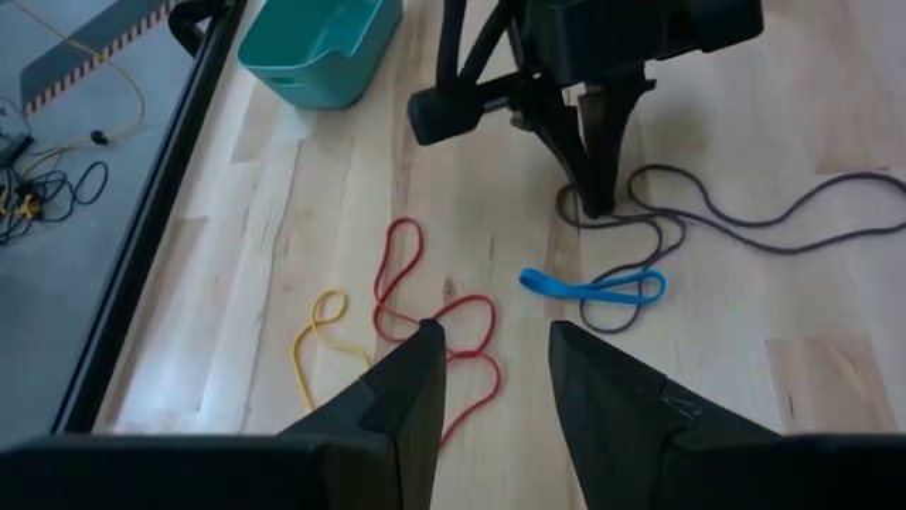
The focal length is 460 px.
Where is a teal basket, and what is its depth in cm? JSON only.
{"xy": [316, 29], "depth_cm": 45.1}
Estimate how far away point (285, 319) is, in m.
0.328
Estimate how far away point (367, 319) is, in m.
0.307
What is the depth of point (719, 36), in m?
0.232
